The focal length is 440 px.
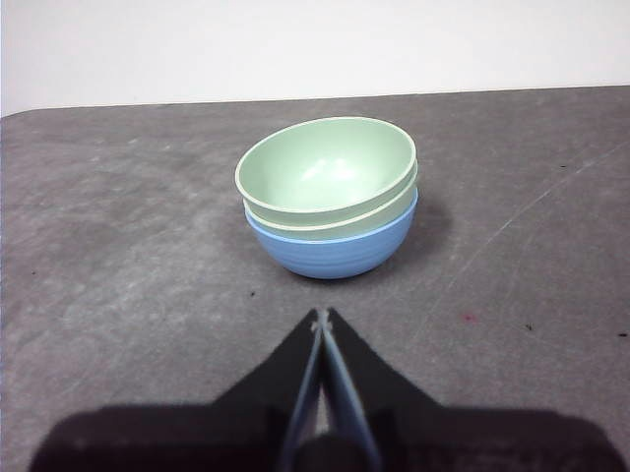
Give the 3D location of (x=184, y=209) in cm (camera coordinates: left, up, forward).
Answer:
(14.8, 2.6, 47.5)

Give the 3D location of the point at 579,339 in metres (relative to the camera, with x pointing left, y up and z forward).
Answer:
(-0.155, -0.064, 0.269)

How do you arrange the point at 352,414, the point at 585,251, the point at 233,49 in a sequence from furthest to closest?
the point at 233,49 → the point at 585,251 → the point at 352,414

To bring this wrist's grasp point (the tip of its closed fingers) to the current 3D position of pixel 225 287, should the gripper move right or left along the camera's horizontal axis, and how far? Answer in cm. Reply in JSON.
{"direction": "left", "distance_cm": 7.7}

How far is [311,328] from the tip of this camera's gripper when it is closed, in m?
0.021

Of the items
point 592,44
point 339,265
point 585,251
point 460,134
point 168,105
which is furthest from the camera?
point 168,105

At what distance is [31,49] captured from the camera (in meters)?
0.826

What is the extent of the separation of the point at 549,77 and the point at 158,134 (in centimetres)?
59.6

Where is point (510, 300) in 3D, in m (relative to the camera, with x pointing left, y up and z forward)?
(-0.128, -0.045, 0.304)

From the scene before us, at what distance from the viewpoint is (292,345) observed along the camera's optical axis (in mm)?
103

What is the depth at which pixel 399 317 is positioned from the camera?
0.304 meters

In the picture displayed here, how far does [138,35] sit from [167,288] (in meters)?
0.593

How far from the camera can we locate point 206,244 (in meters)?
0.412

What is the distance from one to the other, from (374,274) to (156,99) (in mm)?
660

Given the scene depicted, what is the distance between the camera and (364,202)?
0.929ft

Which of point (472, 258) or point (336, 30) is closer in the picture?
point (472, 258)

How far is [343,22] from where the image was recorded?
68.0cm

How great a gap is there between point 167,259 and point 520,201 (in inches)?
12.78

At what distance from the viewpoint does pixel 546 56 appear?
2.087 feet

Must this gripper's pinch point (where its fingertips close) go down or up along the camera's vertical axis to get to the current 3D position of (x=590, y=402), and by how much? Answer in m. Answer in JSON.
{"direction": "down", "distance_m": 0.063}

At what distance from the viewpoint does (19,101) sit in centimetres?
89.9

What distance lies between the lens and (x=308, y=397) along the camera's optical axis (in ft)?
0.328

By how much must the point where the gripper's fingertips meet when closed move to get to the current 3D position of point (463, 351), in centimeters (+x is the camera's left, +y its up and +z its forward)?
(-8.6, -4.6, 13.9)

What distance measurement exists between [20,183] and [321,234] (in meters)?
0.503

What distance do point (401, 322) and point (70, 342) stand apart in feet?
0.771

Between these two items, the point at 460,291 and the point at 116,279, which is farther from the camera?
the point at 116,279

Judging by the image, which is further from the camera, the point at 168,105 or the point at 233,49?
the point at 168,105
